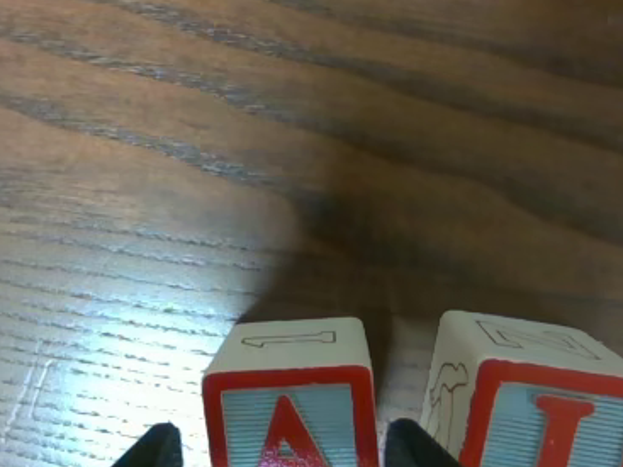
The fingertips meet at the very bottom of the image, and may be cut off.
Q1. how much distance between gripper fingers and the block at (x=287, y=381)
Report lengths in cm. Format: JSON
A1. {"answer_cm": 1.6}

